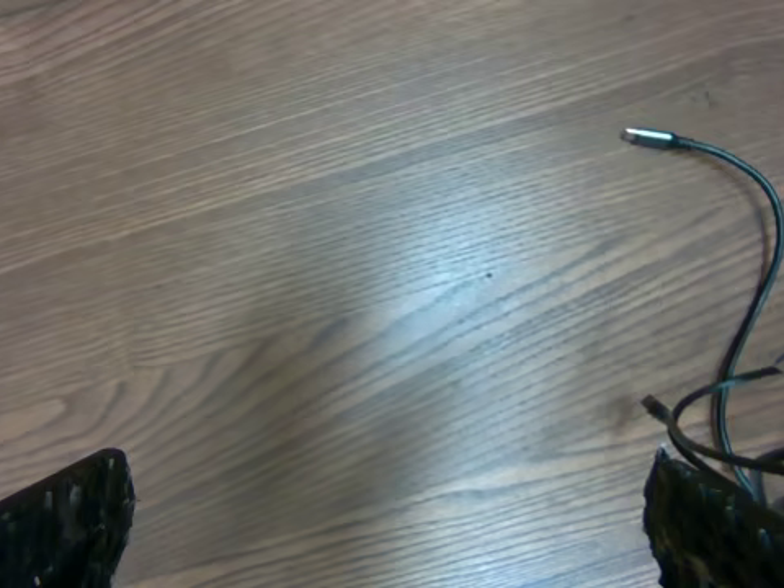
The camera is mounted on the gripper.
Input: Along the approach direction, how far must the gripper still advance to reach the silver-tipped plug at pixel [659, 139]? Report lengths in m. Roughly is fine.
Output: About 0.29 metres.
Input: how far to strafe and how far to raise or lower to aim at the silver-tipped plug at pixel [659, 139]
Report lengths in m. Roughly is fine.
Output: I'd say 0.17 metres right and 0.01 metres up.
